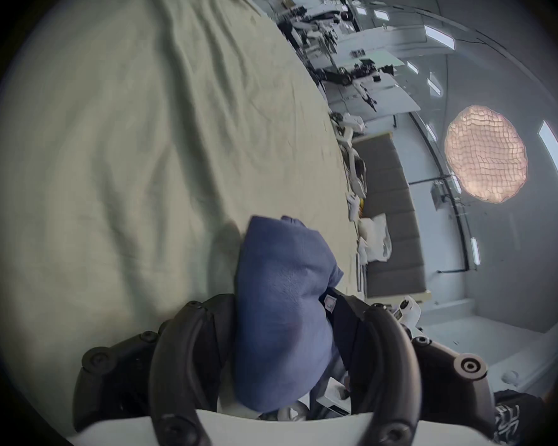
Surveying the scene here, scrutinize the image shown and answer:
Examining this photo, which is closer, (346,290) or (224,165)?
(224,165)

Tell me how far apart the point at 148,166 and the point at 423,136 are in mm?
8666

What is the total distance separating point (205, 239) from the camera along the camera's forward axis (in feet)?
0.376

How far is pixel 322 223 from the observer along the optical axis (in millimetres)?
342

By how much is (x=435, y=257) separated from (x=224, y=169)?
21.849ft

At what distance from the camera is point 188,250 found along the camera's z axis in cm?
10.2

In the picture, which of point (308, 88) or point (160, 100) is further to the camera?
point (308, 88)

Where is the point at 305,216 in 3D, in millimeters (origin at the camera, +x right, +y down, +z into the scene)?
(42, -10, 275)

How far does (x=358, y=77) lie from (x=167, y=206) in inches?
114.68

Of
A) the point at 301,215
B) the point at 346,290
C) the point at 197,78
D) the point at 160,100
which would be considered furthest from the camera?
the point at 346,290

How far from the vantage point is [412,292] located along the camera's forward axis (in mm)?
724

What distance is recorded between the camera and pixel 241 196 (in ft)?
0.506

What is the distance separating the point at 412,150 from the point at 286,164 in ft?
25.997

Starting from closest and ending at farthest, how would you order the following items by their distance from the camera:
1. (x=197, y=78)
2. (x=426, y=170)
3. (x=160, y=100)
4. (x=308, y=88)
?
(x=160, y=100), (x=197, y=78), (x=308, y=88), (x=426, y=170)

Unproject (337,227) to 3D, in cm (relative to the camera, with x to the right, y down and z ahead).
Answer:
(15.3, 1.2, 45.2)

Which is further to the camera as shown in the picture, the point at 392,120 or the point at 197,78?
the point at 392,120

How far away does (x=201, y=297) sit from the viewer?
103mm

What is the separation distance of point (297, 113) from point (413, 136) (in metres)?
8.355

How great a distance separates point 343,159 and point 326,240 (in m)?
0.670

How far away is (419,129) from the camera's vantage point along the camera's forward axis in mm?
5346

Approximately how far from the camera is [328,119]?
0.755 metres

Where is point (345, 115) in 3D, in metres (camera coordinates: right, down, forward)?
(0.373, -0.616, 0.851)

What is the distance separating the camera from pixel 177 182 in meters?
0.102
